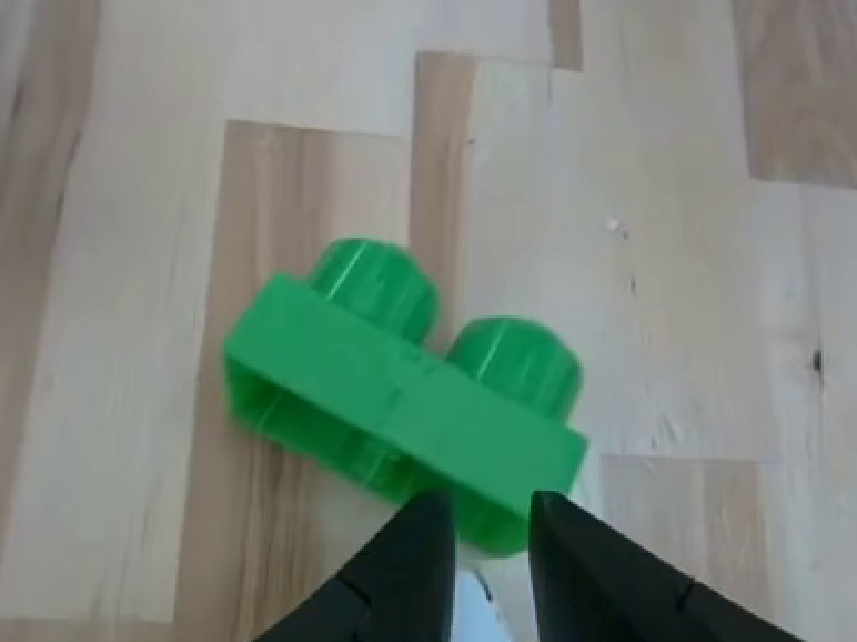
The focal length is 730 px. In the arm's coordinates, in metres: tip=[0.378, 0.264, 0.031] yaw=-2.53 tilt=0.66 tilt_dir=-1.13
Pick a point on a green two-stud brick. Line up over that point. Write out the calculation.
Green two-stud brick: pixel (405, 403)
Where the gripper would land: (478, 527)
Gap right in the picture ~ -0.013 m
Gap up in the picture ~ 0.020 m
Picture right, in the arm's axes = (cos(yaw), sin(yaw)) = (cos(-2.53), sin(-2.53)) = (-0.819, -0.574)
Picture up, in the arm's axes = (-sin(yaw), cos(yaw)) = (0.574, -0.819)
Move = gap right * picture right + gap up * picture up = -0.013 * (-0.819, -0.574) + 0.020 * (0.574, -0.819) = (0.022, -0.009) m
Goal = tip + move = (0.378, 0.264) + (0.022, -0.009) = (0.400, 0.255) m
Distance to move = sqrt(0.022**2 + (-0.009)**2) = 0.024 m
Lined up before the move (within 0.02 m)? 0.024 >= 0.02, so no
